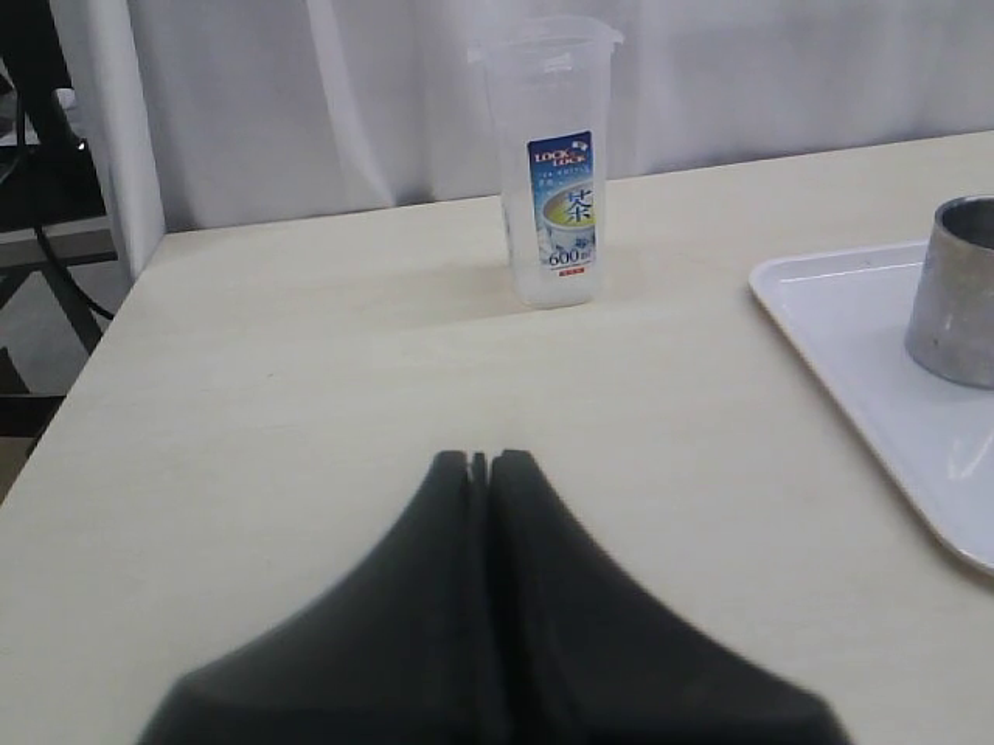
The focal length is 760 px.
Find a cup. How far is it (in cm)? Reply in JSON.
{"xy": [951, 332], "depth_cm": 40.1}
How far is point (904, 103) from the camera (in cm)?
67.7
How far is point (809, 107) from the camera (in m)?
0.67
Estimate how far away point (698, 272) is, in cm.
53.2
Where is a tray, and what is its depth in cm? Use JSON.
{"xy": [841, 306], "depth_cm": 47.6}
